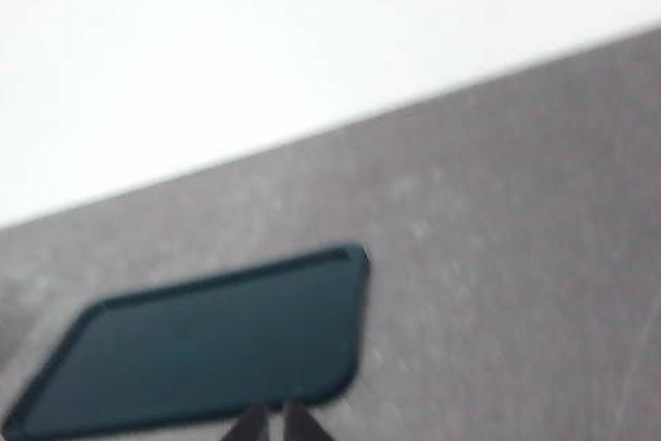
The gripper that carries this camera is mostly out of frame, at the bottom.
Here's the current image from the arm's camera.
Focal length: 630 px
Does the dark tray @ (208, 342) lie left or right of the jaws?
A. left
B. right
A
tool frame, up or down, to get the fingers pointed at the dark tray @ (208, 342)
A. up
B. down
B
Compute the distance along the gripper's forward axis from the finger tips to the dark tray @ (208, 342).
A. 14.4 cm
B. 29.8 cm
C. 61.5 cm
B
